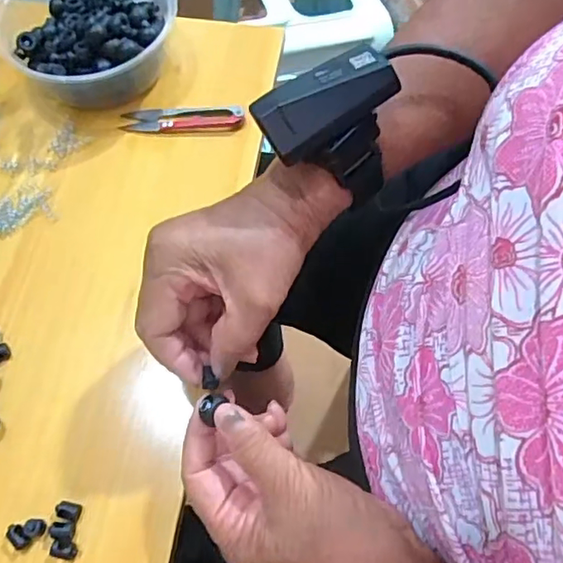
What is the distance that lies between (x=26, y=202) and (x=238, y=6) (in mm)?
994

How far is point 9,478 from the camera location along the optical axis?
34.4cm

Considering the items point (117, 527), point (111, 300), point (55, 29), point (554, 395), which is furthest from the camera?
point (55, 29)

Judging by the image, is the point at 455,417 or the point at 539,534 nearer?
the point at 539,534

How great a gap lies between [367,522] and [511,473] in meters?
0.097

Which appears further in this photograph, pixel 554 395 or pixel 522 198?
pixel 522 198

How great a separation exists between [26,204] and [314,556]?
0.324 m

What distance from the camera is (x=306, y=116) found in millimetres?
272

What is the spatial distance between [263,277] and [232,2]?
1.158m

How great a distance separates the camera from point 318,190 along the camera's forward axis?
0.305 m

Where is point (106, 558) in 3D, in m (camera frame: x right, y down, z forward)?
(-0.104, 0.163, 0.327)

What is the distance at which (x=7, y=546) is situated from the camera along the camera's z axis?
327mm

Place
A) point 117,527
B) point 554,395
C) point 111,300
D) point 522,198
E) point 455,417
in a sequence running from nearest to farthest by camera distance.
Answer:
point 554,395 < point 522,198 < point 455,417 < point 117,527 < point 111,300

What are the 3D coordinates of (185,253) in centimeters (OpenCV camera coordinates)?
(-4.9, -1.4, 28.3)

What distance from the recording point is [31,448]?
1.157ft

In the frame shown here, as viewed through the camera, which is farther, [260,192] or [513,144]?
[260,192]

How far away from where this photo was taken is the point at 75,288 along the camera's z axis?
399 mm

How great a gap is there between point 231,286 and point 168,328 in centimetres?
4.1

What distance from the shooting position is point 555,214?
0.620 ft

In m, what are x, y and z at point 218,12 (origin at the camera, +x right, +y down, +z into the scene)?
(-0.150, -0.628, 1.284)

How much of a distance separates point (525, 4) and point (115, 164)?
30.6 cm

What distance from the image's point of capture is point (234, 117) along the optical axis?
445 millimetres

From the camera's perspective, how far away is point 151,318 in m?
0.290
